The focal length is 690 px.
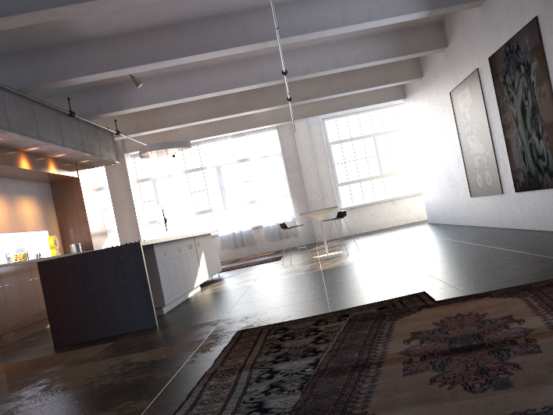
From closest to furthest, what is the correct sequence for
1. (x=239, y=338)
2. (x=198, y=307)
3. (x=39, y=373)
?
(x=239, y=338), (x=39, y=373), (x=198, y=307)

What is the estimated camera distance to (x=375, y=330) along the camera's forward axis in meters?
4.58

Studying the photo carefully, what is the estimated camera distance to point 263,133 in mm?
21546

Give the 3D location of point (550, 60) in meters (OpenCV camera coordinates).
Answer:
(3.27, -1.76, 8.02)

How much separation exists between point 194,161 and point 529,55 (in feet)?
47.0

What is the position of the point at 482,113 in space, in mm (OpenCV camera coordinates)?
(3454, -1578, 11375)

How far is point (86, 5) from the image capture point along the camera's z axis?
24.3ft

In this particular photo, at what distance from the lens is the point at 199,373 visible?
459cm

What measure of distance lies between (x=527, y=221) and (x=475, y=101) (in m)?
2.60

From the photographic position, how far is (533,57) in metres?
8.52

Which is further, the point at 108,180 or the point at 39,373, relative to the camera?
the point at 108,180

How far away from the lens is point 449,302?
16.8ft

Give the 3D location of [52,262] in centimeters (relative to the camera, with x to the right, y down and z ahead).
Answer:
(-245, 60, 786)

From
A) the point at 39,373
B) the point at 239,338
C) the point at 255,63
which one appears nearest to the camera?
the point at 239,338

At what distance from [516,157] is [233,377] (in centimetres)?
722

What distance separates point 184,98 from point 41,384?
27.3 ft

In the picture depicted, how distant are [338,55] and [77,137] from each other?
16.1ft

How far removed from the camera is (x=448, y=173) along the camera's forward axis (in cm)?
1501

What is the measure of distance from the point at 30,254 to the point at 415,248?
6.68 meters

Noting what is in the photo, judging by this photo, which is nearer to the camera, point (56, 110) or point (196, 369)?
point (196, 369)

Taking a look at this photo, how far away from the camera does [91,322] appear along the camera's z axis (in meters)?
7.83

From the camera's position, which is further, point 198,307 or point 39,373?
point 198,307

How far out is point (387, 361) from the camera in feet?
11.7
